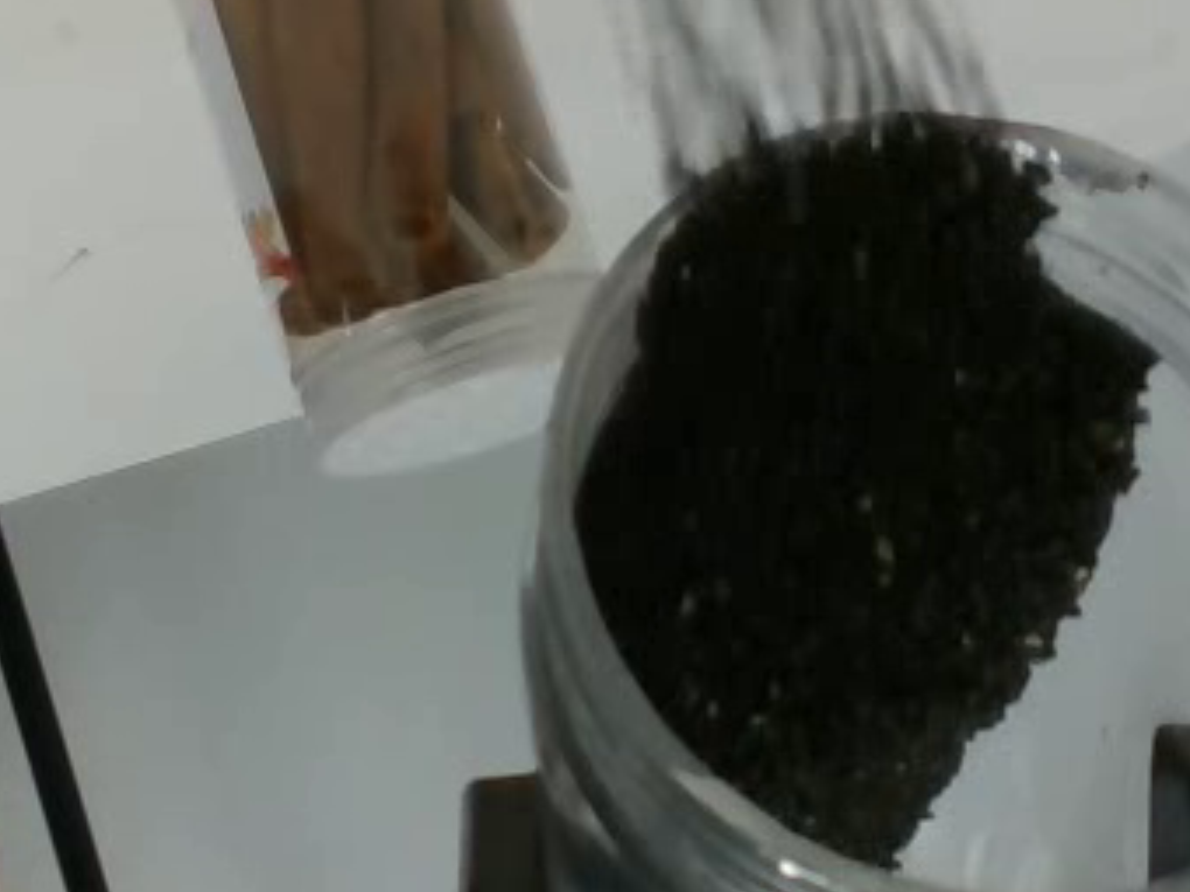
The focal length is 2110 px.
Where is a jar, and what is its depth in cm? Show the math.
Position in the image: (383, 131)
Edge pixels: (226, 158), (525, 70)
Apparent size = √((525 - 226)² + (158 - 70)²) = 312 px
Real size ≈ 5.9 cm
Distance = focal length · real size / apparent size = 2110 · 5.9 / 312 = 39.9 cm
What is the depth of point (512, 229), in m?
0.388
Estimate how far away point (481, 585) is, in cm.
116.2
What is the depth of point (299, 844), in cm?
116.3
